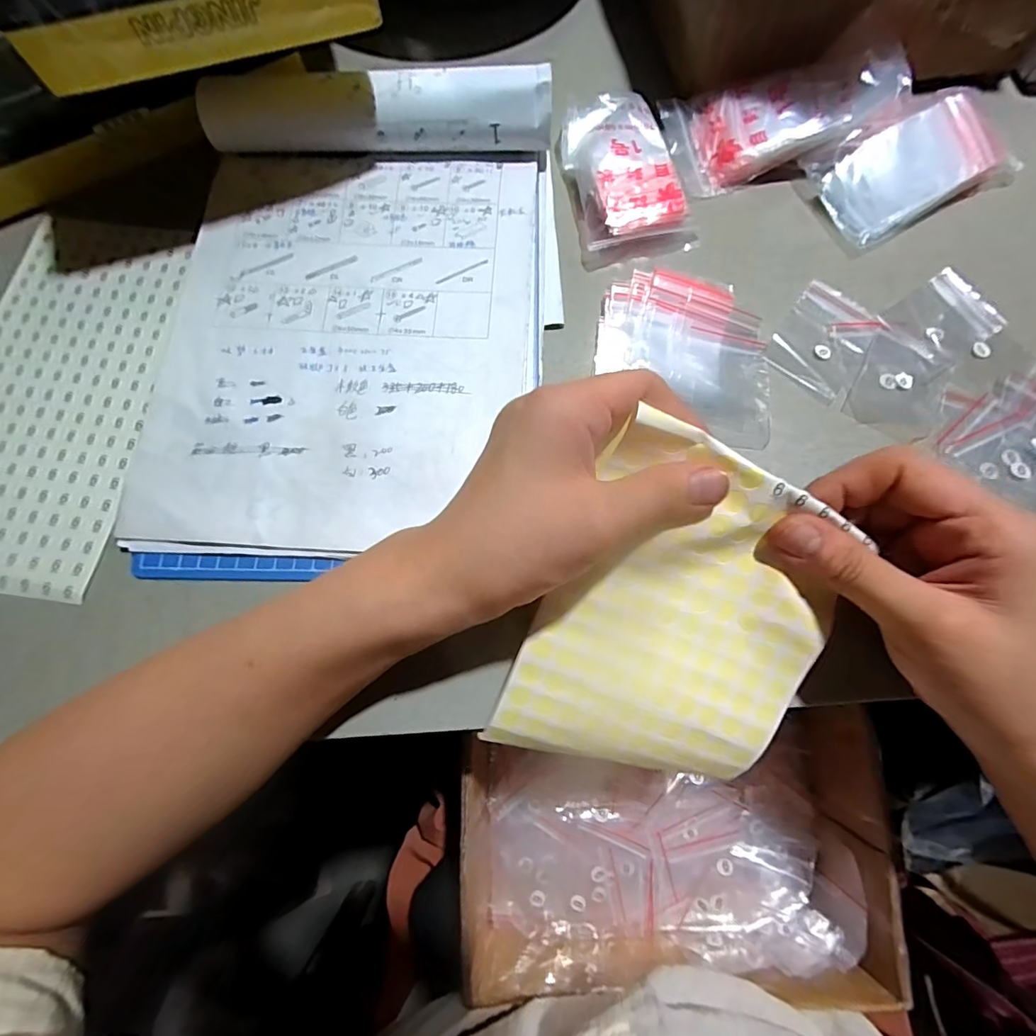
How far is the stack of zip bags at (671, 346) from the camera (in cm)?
27.9
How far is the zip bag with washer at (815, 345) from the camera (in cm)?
28.7
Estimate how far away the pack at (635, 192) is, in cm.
30.7
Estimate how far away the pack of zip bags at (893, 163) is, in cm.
30.6
